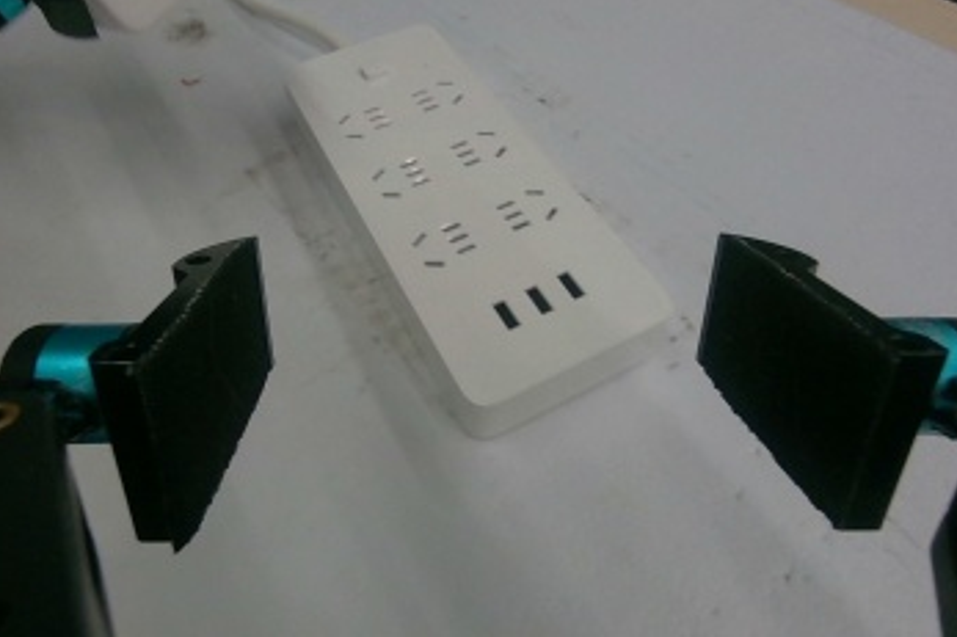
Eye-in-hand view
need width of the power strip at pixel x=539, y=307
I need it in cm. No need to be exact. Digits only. 8
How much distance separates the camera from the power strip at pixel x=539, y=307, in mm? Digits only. 218
